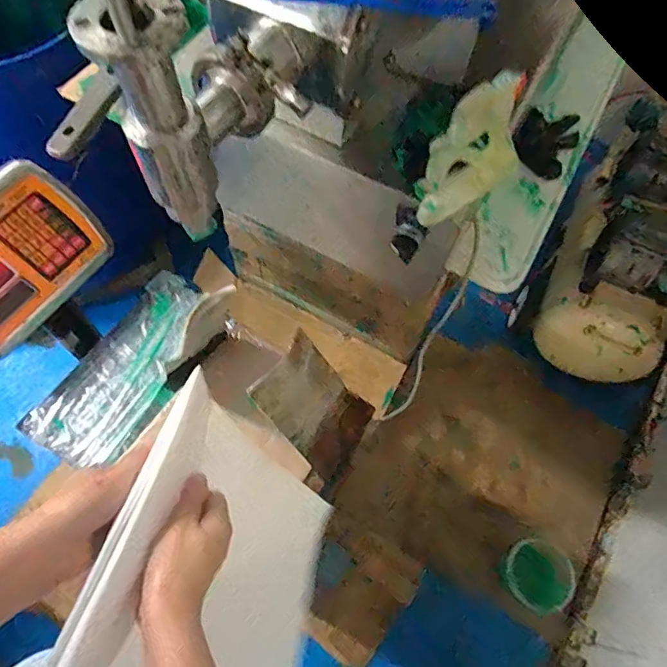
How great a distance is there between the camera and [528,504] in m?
1.195

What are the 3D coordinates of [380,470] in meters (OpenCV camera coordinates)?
(0.112, 0.329, 1.192)

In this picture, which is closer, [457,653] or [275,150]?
[275,150]

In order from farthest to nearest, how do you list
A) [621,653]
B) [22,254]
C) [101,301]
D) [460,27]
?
[101,301], [621,653], [22,254], [460,27]

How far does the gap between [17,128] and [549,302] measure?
115.2cm

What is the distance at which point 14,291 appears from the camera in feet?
2.171

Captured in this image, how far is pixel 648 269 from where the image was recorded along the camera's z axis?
0.935 m

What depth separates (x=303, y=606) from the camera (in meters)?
0.555

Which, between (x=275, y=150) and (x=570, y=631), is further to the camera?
(x=570, y=631)

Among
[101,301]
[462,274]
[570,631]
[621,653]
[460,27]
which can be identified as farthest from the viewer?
[101,301]

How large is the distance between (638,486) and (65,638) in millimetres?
1213

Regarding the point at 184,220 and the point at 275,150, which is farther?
the point at 275,150

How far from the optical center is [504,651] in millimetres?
1099

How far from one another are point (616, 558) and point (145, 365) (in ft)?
3.497

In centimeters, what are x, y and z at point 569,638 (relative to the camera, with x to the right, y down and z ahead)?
(50.4, 65.0, 105.9)

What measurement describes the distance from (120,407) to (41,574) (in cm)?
39.7

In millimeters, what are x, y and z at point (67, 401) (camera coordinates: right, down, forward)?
(-382, 98, 713)

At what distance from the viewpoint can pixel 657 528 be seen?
3.387 ft

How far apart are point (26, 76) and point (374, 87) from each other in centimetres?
70.8

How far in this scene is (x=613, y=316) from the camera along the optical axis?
3.401 feet

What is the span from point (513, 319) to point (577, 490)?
1.477 feet

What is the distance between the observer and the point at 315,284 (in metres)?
1.018

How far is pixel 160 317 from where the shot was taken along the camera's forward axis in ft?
2.512
